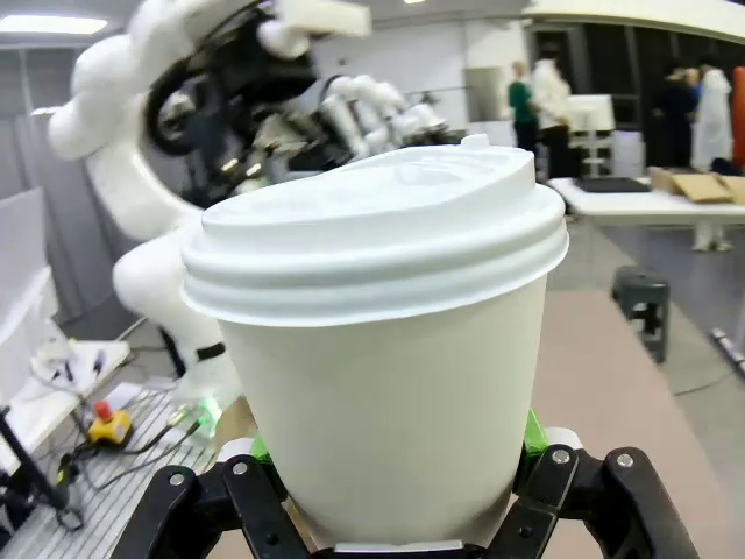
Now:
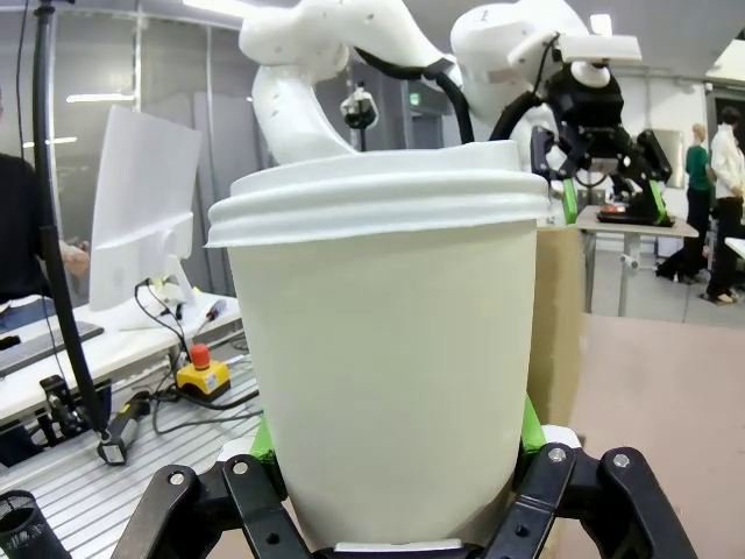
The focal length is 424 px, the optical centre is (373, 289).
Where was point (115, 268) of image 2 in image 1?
[12, 357]
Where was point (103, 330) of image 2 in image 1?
[9, 406]
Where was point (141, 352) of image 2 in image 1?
[54, 421]
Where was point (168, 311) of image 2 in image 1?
[58, 372]
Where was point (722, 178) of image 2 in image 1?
[545, 110]
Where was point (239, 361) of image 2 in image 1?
[129, 403]
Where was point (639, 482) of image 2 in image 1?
on the gripper
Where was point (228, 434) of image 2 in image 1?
[153, 473]
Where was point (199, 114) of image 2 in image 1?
[25, 141]
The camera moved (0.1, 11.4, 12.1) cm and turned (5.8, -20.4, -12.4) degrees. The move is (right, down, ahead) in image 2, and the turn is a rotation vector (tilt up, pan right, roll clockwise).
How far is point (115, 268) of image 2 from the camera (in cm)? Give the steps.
Same point in image 1: (12, 357)
Lens distortion: too large to triangulate
Depth by eye: about 67.6 cm
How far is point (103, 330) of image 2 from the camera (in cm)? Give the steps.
Same point in image 1: (9, 406)
Lens distortion: too large to triangulate
Depth by eye: about 86.4 cm
